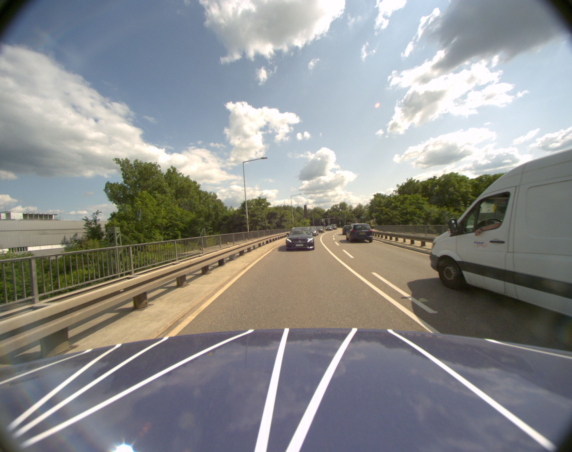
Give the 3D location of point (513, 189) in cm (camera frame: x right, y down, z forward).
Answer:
(370, -63, 328)

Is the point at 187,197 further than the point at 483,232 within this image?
Yes

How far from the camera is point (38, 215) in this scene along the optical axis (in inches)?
2889

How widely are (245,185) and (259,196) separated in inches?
1049

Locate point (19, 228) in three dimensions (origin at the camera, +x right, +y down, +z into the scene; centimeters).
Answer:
(-8740, 16, 6556)

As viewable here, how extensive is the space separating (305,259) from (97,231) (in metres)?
79.8

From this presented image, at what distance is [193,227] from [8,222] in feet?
212

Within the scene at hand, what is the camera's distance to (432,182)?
7184cm

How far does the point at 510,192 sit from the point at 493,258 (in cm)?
115

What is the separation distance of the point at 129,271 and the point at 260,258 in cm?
552

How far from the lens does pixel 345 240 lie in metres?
20.3

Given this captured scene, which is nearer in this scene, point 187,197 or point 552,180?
point 552,180

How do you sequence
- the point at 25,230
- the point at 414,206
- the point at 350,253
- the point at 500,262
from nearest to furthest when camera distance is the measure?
the point at 500,262 → the point at 350,253 → the point at 414,206 → the point at 25,230

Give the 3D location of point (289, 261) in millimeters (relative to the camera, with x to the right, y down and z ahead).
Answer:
(93, 1558, 9412)

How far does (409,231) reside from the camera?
1981 centimetres

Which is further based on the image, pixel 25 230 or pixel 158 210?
pixel 25 230

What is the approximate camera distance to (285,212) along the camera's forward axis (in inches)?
1795

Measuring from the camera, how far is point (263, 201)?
1842 inches

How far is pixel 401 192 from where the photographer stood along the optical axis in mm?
73085

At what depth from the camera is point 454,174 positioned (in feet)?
212

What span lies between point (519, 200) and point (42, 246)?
4440 inches

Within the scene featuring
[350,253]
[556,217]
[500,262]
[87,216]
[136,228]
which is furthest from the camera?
[87,216]

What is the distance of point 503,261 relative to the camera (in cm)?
337
